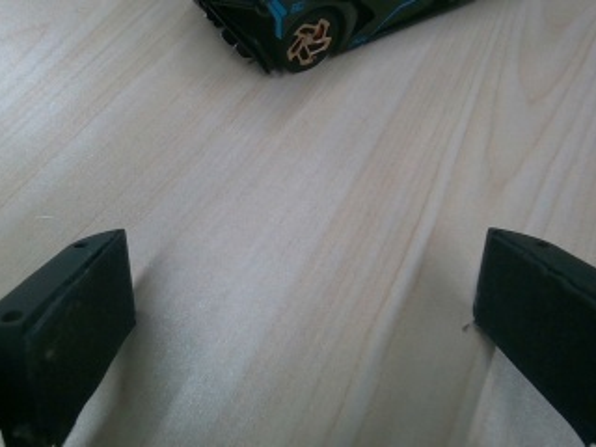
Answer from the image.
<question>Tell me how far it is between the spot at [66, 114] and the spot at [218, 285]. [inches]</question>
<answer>Close to 3.0 in.</answer>
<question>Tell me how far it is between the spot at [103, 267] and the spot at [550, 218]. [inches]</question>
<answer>Close to 4.6 in.</answer>
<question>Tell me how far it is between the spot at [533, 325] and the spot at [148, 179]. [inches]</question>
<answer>Close to 3.9 in.</answer>
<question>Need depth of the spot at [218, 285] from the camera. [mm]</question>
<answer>The camera is 100 mm from the spot at [218, 285].</answer>
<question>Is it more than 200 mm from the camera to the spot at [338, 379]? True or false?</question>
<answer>False.</answer>
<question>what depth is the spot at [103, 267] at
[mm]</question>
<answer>The spot at [103, 267] sits about 71 mm away.</answer>
